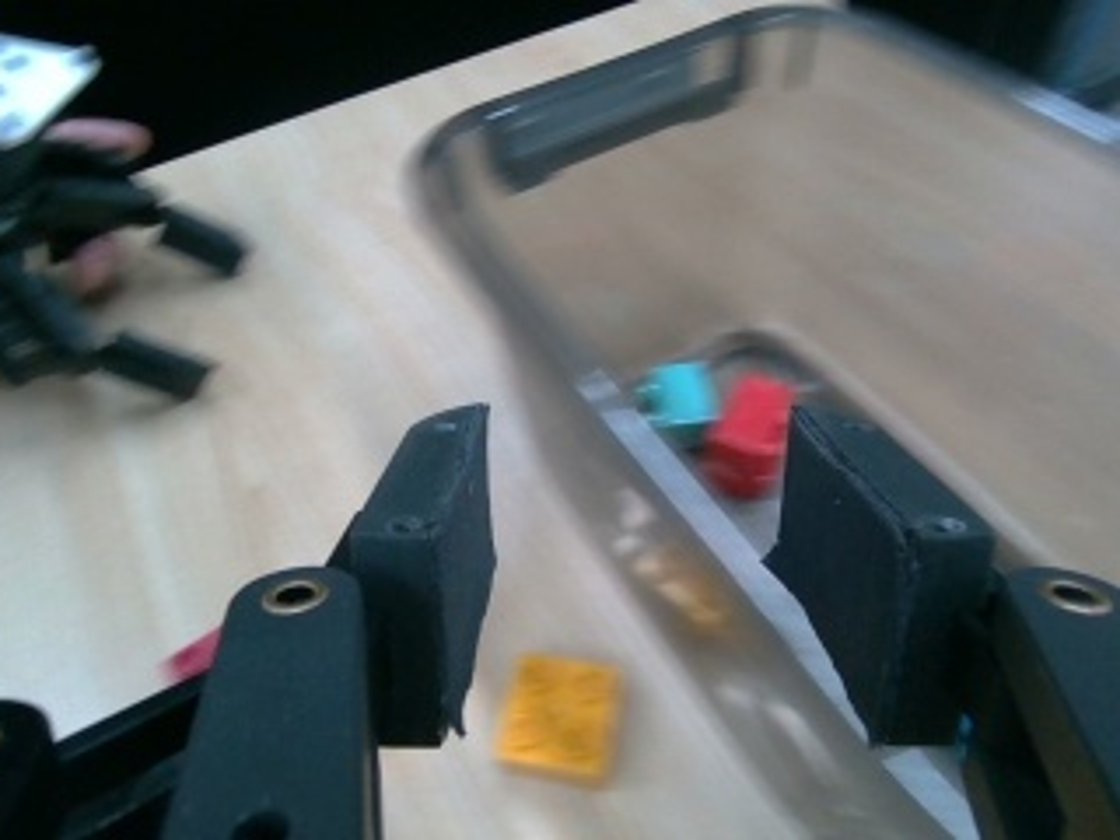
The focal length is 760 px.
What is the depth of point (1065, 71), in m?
1.33
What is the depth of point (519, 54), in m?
0.50
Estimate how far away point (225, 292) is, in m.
0.37
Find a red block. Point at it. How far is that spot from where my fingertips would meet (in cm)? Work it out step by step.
Where the fingertips would meet: pixel (635, 464), depth ≈ 11.2 cm
Red block: pixel (750, 432), depth ≈ 25.9 cm
Forward = object depth - fingertip depth = 25.9 - 11.2 = 14.7 cm
Right of the fingertips ≈ 5.1 cm
Down from the fingertips ≈ -0.2 cm
Distance = √(forward² + right² + down²) = √(14.7² + 5.1² + (-0.2)²) = 15.6 cm
